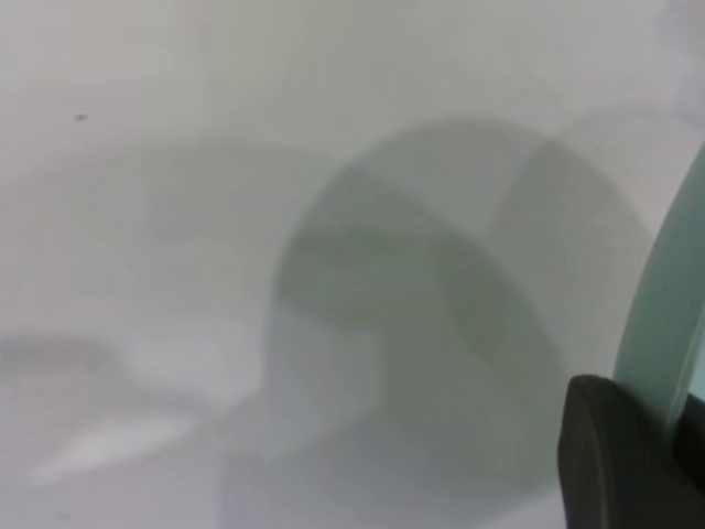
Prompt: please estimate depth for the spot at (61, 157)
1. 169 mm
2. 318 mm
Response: 1

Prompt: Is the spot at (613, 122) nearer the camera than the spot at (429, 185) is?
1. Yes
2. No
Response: 2

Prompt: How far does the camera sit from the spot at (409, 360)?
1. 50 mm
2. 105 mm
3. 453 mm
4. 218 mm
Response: 4

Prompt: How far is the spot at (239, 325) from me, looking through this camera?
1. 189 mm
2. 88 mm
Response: 1

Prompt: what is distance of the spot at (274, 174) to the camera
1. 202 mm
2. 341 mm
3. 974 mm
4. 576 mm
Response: 1

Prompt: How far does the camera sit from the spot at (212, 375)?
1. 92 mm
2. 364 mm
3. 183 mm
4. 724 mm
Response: 3

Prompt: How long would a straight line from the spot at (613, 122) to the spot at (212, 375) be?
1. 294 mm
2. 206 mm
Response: 2

